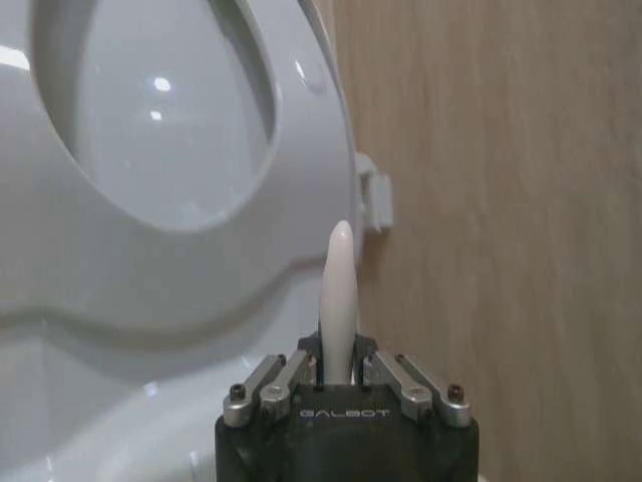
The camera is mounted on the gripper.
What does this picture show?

It shows a robot gripper with a white tapered piece at its front, next to a shiny white toilet seat and a brown wood-look surface.

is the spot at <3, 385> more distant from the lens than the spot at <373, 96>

no

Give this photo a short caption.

Robot gripper beside a white toilet

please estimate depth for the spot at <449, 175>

approximately 62.7 cm

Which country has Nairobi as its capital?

Kenya

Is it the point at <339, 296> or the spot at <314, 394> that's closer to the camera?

the spot at <314, 394>

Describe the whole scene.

A black and metal robot gripper points into view from the bottom, with a slim white tapered piece at its front. A glossy white toilet with an oval seat opening fills the left side. The right side is a plain brown surface with a faint wood-like grain.

